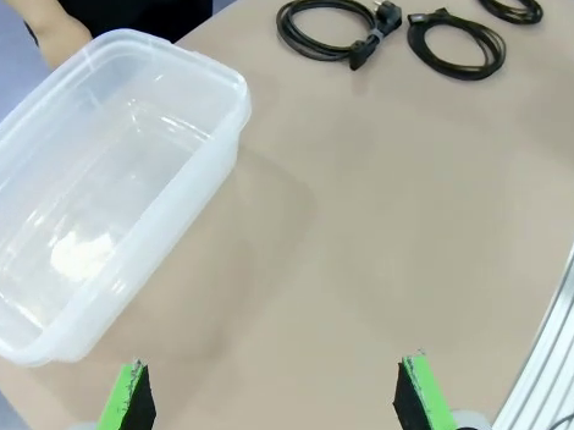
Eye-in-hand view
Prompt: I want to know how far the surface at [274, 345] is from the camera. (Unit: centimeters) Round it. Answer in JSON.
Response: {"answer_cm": 41}

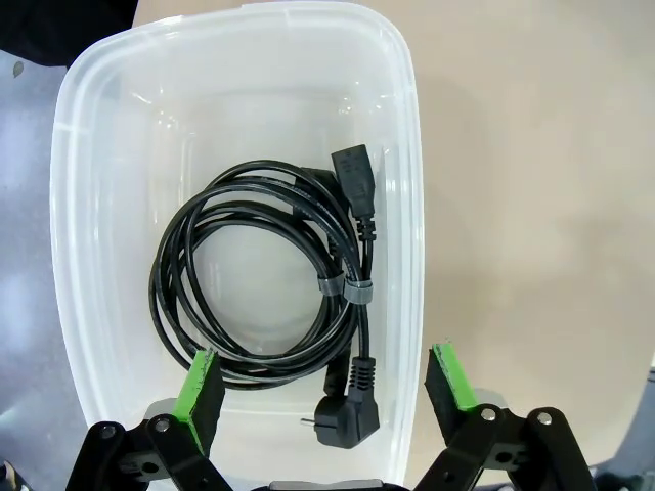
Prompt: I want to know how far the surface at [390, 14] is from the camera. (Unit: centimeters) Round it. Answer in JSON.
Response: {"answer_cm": 27}

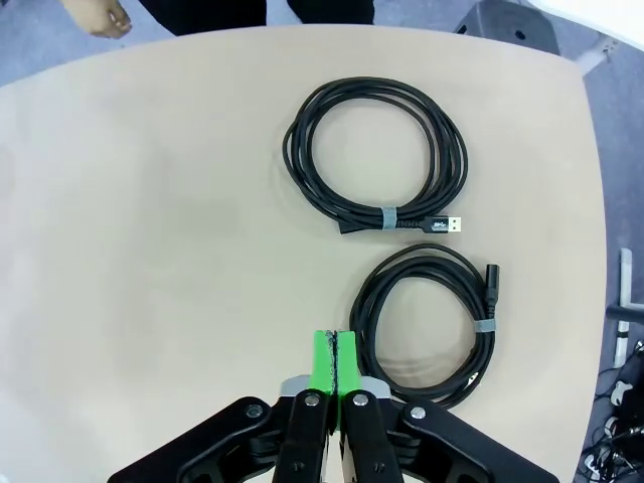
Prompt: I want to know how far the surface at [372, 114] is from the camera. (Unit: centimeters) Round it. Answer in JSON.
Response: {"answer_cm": 32}

